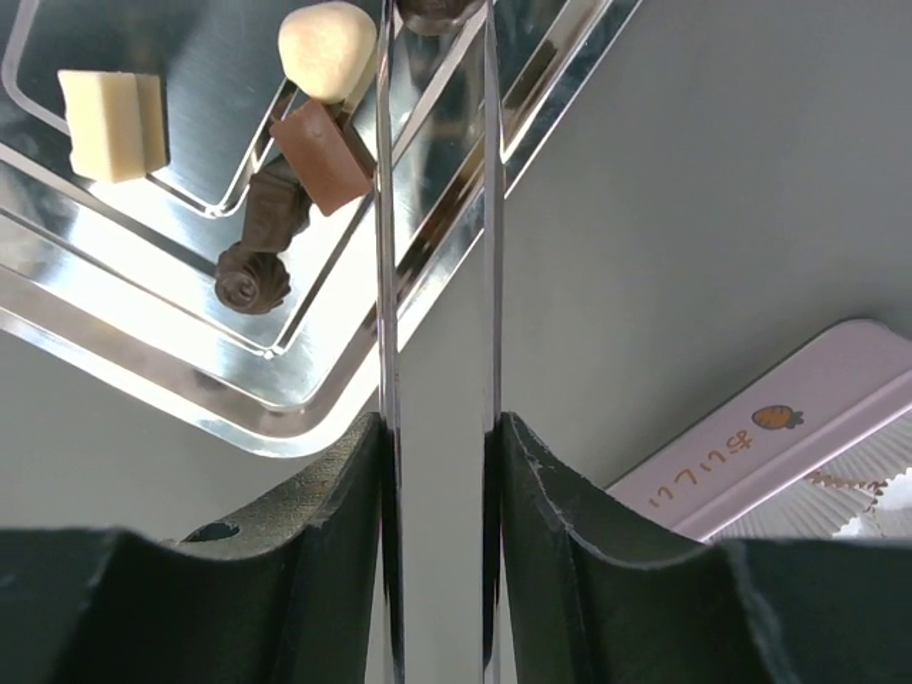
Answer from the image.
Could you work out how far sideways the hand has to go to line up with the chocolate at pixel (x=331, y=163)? 40 mm to the left
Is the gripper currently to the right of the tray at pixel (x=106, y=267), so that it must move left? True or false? true
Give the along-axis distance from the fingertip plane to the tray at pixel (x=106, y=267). 91 mm
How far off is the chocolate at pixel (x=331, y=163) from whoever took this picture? 197 mm
